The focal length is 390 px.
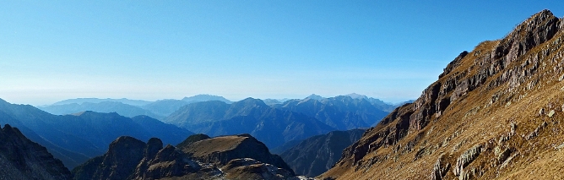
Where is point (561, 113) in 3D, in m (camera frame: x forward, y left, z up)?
(41.32, -29.12, -2.56)

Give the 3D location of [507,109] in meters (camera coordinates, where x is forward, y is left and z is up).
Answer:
(61.69, -35.15, -3.17)

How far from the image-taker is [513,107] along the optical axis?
194 ft

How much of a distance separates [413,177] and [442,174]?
8932 millimetres

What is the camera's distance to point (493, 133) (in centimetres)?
4844

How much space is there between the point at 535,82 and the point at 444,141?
17.8 meters

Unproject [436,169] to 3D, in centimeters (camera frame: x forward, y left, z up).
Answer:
(4635, -1840, -953)

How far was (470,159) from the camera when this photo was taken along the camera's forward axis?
1695 inches

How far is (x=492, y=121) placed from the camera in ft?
192

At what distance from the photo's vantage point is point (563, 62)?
2619 inches

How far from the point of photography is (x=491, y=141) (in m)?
43.5

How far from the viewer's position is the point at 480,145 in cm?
4392

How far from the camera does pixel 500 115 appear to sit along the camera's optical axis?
5949 cm

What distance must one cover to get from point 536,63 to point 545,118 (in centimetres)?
3787

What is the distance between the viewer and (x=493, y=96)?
74.5 metres
